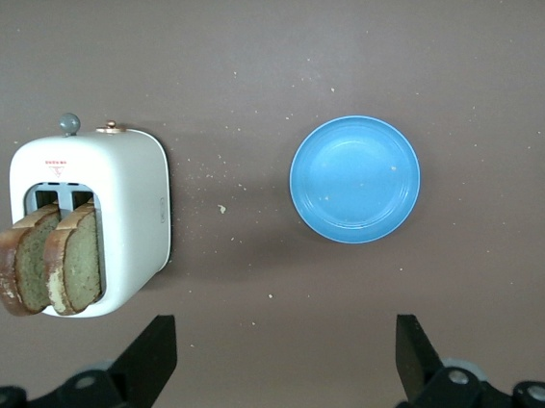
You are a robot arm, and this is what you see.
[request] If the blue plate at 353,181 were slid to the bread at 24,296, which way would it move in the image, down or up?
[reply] down
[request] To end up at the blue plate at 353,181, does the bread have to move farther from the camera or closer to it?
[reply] farther
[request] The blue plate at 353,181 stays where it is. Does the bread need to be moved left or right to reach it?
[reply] right
